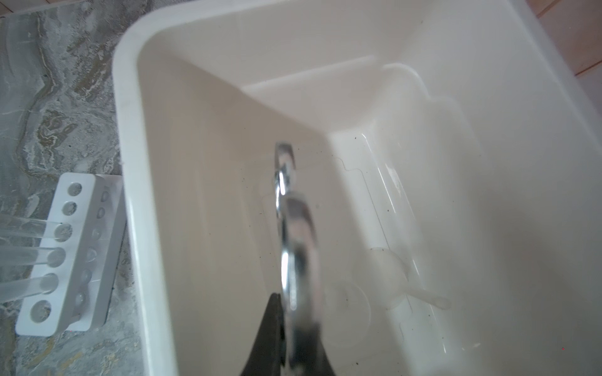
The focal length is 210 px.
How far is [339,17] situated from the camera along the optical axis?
12.9 cm

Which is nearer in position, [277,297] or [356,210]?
[277,297]

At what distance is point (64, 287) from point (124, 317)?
0.067m

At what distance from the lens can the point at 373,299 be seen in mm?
240

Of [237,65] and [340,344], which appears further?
[340,344]

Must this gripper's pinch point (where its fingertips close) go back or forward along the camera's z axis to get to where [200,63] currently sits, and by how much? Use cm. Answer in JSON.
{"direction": "forward", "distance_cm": 4.1}

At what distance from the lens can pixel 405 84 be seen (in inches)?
7.29

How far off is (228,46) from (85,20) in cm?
36.6

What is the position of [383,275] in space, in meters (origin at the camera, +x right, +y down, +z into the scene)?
(0.114, 0.100, 0.245)

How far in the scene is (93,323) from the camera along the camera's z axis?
22.4cm

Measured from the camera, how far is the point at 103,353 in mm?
225

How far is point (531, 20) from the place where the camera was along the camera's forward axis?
110 mm

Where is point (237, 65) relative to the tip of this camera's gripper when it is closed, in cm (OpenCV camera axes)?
(-3.2, -12.6, 4.9)

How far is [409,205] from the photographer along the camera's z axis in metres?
0.246

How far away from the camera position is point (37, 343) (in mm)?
225

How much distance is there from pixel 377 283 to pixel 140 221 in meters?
0.245

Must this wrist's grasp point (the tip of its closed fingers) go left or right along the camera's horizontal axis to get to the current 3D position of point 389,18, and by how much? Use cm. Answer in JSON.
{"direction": "right", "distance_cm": 6.9}

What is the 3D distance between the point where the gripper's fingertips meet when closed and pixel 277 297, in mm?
8

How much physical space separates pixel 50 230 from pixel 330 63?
0.965 ft

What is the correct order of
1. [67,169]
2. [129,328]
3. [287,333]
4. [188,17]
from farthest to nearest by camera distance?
[67,169], [129,328], [188,17], [287,333]

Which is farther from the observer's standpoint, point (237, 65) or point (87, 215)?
point (87, 215)

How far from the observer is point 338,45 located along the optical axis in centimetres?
14.7

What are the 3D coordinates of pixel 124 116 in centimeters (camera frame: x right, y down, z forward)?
(-7.9, -3.1, 10.3)

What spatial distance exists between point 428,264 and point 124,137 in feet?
0.959

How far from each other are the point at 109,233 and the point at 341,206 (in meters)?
0.271

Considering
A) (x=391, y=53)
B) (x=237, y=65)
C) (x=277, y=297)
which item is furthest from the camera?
(x=391, y=53)

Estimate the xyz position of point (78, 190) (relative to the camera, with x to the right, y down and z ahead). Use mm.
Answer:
(-217, 6, 219)
